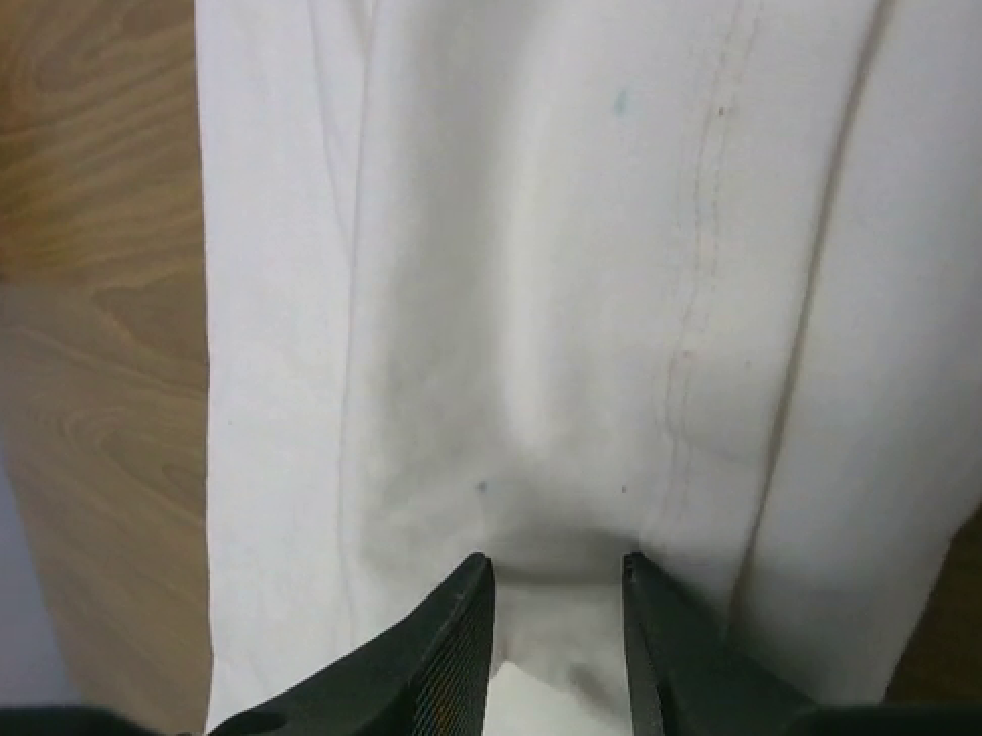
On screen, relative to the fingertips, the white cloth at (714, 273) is higher.
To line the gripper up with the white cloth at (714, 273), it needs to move 2.5 cm to the right.
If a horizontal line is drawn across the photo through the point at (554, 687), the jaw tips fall above it.
